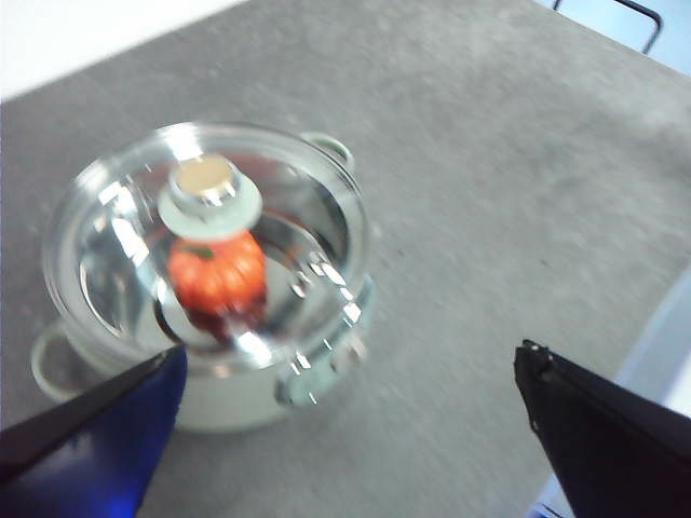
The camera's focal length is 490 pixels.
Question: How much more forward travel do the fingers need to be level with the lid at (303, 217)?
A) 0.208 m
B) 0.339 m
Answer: B

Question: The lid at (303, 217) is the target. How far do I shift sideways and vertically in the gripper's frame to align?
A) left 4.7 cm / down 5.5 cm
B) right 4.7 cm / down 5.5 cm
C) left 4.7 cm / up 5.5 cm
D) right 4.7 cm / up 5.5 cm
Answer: A

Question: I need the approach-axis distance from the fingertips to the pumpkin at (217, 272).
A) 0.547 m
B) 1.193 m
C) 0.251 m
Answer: C

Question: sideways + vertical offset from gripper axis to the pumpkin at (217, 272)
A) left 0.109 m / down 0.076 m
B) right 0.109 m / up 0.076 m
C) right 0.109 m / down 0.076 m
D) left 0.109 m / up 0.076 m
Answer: A

